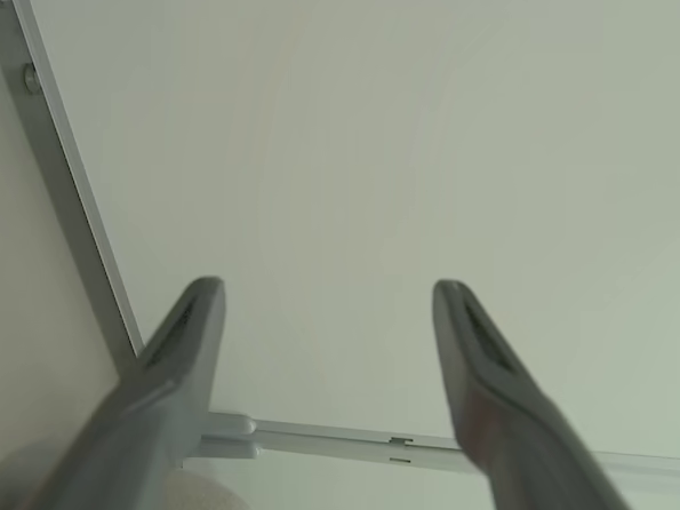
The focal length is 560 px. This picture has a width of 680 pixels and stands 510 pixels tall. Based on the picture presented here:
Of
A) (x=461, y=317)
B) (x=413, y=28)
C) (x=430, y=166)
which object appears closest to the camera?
(x=461, y=317)

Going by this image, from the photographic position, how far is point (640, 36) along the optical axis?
1.686 feet

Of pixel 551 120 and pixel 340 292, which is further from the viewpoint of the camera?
pixel 340 292

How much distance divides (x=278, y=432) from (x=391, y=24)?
0.670 meters

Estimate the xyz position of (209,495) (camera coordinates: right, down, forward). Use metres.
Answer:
(-0.149, 0.278, 0.629)

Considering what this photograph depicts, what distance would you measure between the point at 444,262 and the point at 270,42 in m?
0.324

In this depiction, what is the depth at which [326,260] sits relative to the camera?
709 mm

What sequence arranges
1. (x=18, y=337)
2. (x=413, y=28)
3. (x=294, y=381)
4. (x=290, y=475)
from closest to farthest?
(x=413, y=28)
(x=18, y=337)
(x=294, y=381)
(x=290, y=475)

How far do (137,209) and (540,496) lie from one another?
693 millimetres

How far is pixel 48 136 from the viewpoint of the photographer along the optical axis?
72.1cm

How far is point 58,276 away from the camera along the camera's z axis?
75.5 centimetres

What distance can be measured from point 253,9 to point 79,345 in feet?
1.813

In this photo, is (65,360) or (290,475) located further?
(290,475)

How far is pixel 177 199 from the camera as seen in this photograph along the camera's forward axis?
2.236 feet

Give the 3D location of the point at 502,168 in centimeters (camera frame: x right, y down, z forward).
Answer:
(17.4, -9.3, 60.7)

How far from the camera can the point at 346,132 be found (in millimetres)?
605

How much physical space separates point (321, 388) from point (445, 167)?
0.408 metres

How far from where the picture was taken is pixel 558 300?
0.701 metres

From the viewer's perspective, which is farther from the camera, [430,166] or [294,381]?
[294,381]

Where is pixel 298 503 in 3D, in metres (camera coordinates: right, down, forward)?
(-0.075, 0.467, 1.032)

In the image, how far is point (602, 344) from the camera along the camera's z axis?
73.3cm

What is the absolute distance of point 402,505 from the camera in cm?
99.2

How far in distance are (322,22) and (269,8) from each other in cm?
5.4
